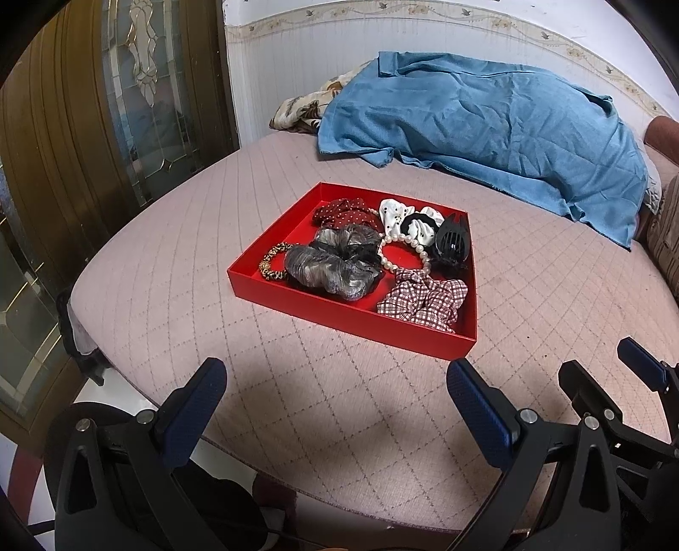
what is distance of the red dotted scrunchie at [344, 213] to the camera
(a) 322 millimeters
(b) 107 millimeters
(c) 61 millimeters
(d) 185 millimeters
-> (a)
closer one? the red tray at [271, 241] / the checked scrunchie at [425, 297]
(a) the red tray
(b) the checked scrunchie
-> (b)
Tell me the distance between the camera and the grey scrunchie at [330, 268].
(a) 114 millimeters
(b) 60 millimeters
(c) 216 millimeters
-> (c)
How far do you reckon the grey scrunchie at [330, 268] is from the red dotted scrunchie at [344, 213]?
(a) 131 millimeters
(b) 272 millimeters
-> (a)
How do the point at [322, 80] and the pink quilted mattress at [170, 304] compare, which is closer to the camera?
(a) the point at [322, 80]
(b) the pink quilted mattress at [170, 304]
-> (b)
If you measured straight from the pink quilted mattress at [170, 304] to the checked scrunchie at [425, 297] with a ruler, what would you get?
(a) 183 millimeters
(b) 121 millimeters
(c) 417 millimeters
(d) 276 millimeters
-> (d)
